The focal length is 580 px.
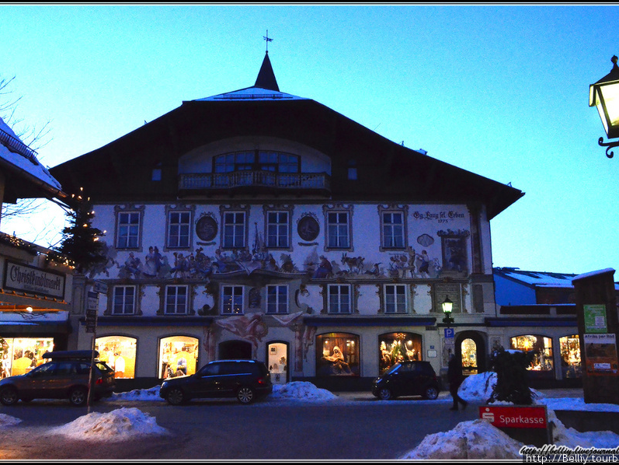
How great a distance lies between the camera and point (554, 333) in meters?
29.8

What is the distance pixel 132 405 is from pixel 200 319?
752 centimetres

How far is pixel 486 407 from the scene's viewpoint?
1108 centimetres

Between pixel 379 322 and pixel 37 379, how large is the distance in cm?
1544

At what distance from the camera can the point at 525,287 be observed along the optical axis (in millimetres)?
38311

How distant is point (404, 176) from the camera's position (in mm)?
31138

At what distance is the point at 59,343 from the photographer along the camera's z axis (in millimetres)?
29564

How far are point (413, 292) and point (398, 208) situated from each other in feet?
14.7

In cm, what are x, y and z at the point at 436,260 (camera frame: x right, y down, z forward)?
(648, 141, 2992)

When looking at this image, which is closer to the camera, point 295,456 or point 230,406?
point 295,456

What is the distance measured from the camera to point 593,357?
14.4 metres

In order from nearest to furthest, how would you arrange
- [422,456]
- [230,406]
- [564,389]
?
1. [422,456]
2. [230,406]
3. [564,389]

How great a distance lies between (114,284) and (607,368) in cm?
2321

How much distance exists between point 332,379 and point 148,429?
15748mm

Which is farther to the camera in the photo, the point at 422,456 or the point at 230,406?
the point at 230,406

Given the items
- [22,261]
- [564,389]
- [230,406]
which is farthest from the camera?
[564,389]

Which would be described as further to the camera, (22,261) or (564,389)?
(564,389)

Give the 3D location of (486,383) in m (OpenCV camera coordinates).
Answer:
(7.12, 6.07, 23.52)

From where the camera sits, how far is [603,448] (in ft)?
35.5

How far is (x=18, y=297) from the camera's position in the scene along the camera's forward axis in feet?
39.9

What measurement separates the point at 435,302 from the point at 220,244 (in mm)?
11371

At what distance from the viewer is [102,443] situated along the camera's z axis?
41.3 feet

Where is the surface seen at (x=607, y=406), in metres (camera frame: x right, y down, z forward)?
(6.78, 3.95, 13.33)
